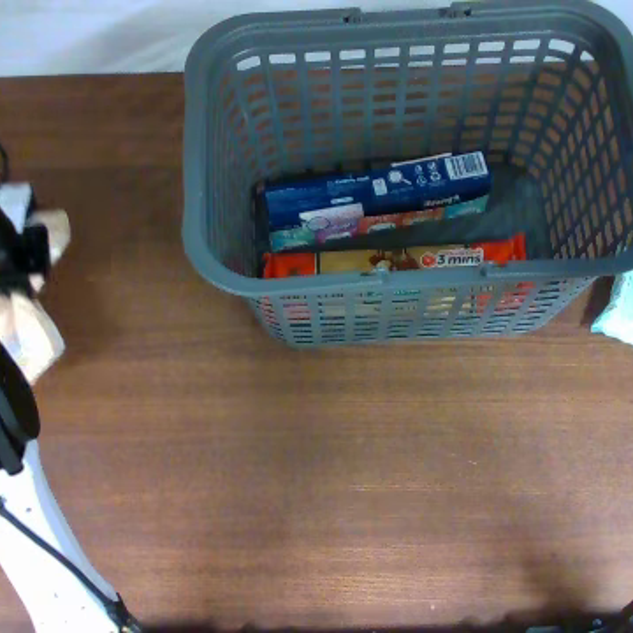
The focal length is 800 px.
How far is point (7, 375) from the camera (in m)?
0.572
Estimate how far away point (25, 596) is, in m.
0.632
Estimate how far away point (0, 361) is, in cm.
56.7
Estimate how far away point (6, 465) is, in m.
0.575
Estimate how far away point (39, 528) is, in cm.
61.1
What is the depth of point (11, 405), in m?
0.557
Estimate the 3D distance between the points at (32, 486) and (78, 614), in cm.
12.6
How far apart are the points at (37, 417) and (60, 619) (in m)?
0.173
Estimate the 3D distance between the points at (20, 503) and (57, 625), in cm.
12.2
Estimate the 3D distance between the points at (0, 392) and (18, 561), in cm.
15.0
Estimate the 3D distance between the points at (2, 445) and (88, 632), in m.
0.194
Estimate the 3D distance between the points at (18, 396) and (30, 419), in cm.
2.1
